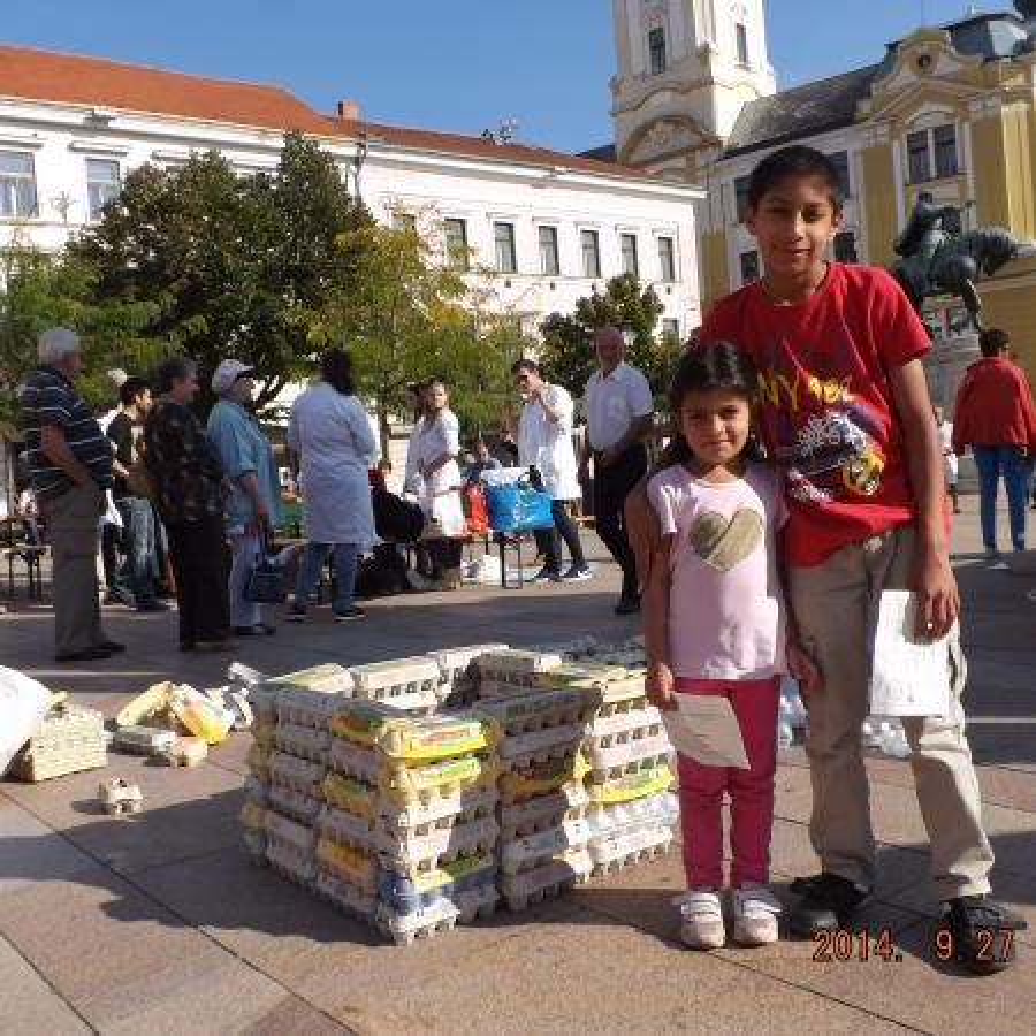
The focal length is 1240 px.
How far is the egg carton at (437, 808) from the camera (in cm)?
320.3
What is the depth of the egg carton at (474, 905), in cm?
329.3
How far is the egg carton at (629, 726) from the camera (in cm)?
363.5
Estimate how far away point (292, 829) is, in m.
3.650
